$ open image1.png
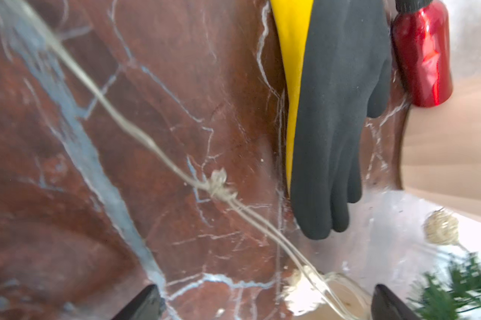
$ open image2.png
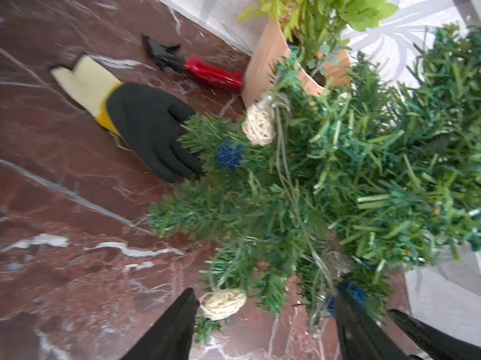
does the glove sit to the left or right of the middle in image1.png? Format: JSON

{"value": "right"}

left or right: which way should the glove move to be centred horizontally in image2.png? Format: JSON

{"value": "right"}

